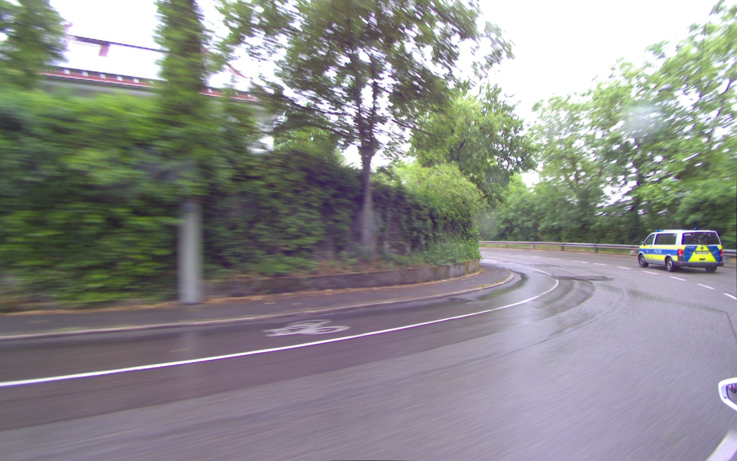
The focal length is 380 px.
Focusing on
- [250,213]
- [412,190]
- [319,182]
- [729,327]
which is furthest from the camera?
[412,190]

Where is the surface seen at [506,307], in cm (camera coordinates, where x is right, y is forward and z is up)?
(310, 867, -164)

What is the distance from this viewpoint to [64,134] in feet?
21.6

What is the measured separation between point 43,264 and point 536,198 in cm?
4231

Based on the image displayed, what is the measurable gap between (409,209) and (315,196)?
402cm

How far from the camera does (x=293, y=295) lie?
8989 millimetres

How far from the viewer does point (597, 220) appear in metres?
35.1

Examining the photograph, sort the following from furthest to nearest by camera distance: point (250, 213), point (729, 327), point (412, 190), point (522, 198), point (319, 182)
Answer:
point (522, 198)
point (412, 190)
point (319, 182)
point (250, 213)
point (729, 327)

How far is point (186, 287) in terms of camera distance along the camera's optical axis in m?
7.57

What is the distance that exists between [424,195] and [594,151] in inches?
1232

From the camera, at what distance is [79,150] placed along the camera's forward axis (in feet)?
22.2

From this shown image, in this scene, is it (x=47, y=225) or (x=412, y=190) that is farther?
(x=412, y=190)

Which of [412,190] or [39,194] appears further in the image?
[412,190]

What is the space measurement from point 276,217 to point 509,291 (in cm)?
696

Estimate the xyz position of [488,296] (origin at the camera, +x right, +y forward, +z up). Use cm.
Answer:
(313, 1010, -163)

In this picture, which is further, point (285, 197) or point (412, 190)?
point (412, 190)

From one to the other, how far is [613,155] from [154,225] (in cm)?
3280

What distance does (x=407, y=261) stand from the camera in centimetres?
1259

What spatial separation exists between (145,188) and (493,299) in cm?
820

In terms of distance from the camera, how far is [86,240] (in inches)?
279

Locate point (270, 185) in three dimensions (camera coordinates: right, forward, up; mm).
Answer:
(-2553, 9519, 1164)

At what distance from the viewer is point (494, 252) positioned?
35.1m

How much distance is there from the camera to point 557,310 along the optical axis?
8.38 meters
